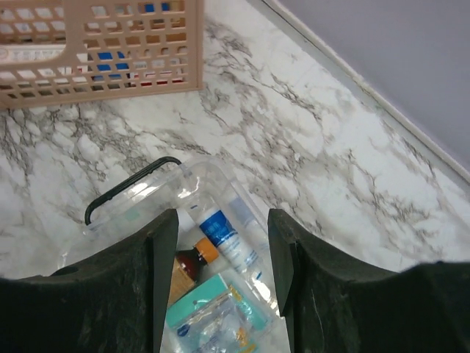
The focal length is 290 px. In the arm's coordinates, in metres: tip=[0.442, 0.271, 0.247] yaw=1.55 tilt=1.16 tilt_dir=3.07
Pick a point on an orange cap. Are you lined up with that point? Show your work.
Orange cap: at (207, 250)
Going straight down, the gripper lands at: (207, 239)
Error right in the image ≈ 0.000 m
Error up in the image ≈ -0.013 m
Image right, in the arm's axes = (cos(yaw), sin(yaw)) = (cos(1.55), sin(1.55)) = (0.021, 1.000)
Image up, in the arm's axes = (-sin(yaw), cos(yaw)) = (-1.000, 0.021)
Move = error right × image right + error up × image up = 0.000 × (0.021, 1.000) + (-0.013) × (-1.000, 0.021) = (0.013, 0.000) m
Goal = tip + move = (0.442, 0.271) + (0.013, 0.000) = (0.455, 0.271) m
Distance to move = √(0.013² + 0.000²) = 0.013 m
Lined up (within 0.02 m)? 0.013 < 0.02, so yes
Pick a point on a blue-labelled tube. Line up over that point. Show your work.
Blue-labelled tube: at (225, 235)
Going straight down, the gripper lands at: (207, 239)
Error right in the image ≈ 0.020 m
Error up in the image ≈ 0.003 m
Image right, in the arm's axes = (cos(yaw), sin(yaw)) = (cos(1.55), sin(1.55)) = (0.021, 1.000)
Image up, in the arm's axes = (-sin(yaw), cos(yaw)) = (-1.000, 0.021)
Move = error right × image right + error up × image up = 0.020 × (0.021, 1.000) + 0.003 × (-1.000, 0.021) = (-0.003, 0.020) m
Goal = tip + move = (0.442, 0.271) + (-0.003, 0.020) = (0.439, 0.291) m
Distance to move = √((-0.003)² + 0.020²) = 0.02022 m
Lined up before the move (within 0.02 m)? 0.02022 ≥ 0.02, so no
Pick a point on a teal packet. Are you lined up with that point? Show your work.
Teal packet: at (212, 309)
Going straight down, the gripper lands at: (207, 239)
Error right in the image ≈ 0.007 m
Error up in the image ≈ -0.075 m
Image right, in the arm's axes = (cos(yaw), sin(yaw)) = (cos(1.55), sin(1.55)) = (0.021, 1.000)
Image up, in the arm's axes = (-sin(yaw), cos(yaw)) = (-1.000, 0.021)
Move = error right × image right + error up × image up = 0.007 × (0.021, 1.000) + (-0.075) × (-1.000, 0.021) = (0.075, 0.005) m
Goal = tip + move = (0.442, 0.271) + (0.075, 0.005) = (0.517, 0.276) m
Distance to move = √(0.075² + 0.005²) = 0.075 m
Lined up (within 0.02 m)? 0.075 ≥ 0.02, so no
